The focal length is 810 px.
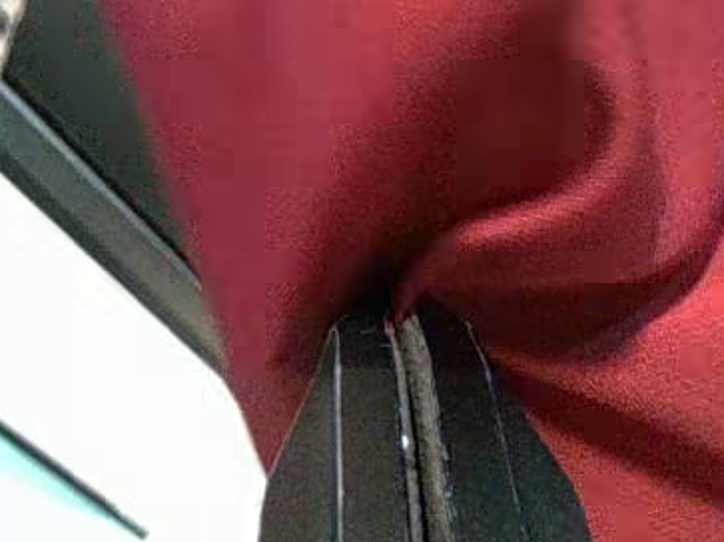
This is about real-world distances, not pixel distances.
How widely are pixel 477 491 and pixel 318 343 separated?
0.100 feet

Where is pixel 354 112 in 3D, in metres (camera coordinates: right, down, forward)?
(-0.001, -0.017, 0.084)

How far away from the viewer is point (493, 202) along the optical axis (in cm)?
9.2

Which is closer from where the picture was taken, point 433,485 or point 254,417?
point 433,485

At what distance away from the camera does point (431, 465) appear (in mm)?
75

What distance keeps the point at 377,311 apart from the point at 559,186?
0.082ft

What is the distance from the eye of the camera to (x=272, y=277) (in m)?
0.096

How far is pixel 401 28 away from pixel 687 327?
0.168ft

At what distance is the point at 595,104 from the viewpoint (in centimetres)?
8.6

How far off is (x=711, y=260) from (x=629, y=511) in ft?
0.110

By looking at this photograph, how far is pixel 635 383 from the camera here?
10.0 centimetres

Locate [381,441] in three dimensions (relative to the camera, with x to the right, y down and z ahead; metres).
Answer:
(0.002, 0.016, 0.078)

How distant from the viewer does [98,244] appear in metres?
1.091

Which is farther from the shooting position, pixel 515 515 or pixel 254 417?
pixel 254 417

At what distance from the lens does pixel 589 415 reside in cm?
10.3

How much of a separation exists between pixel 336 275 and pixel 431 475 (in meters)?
0.027

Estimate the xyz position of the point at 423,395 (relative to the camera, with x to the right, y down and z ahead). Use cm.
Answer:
(0.6, 1.2, 8.1)

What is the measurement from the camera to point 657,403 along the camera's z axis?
0.329ft

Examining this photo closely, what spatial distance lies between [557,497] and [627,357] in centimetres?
3.1

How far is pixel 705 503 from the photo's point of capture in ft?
0.341
